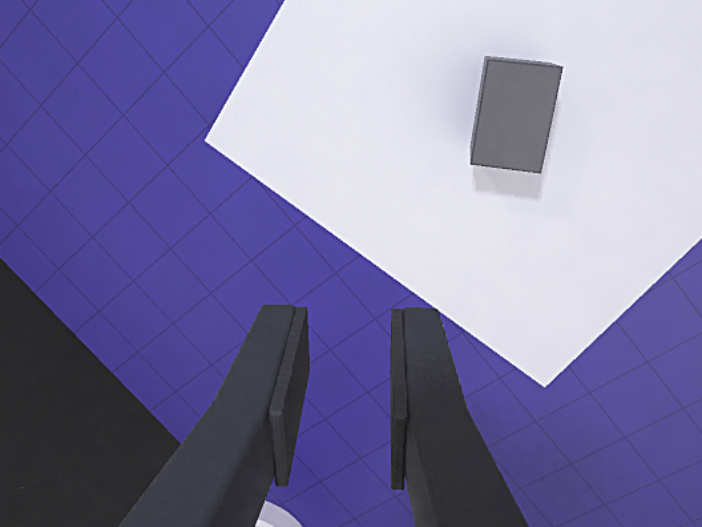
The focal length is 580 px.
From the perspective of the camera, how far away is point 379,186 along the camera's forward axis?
332mm

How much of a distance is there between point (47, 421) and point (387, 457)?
14.20 inches

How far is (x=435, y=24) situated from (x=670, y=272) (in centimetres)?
18.7

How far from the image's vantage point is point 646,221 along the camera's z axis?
31.1cm

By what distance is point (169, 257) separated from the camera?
37.6 centimetres

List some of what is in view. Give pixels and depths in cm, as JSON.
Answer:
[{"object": "block", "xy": [513, 113], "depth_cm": 25.9}]

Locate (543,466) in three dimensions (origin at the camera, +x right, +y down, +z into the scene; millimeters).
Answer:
(126, 132, 380)

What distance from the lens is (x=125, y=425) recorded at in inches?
25.03

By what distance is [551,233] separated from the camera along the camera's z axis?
12.72 inches

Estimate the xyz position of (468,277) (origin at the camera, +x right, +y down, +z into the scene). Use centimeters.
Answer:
(7.0, 0.8, 34.2)

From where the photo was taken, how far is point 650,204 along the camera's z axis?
307 mm

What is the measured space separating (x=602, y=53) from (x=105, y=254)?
0.320m

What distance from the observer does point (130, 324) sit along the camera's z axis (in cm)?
40.1

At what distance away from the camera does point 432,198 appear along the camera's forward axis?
32.9cm

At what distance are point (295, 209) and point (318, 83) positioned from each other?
0.075 metres
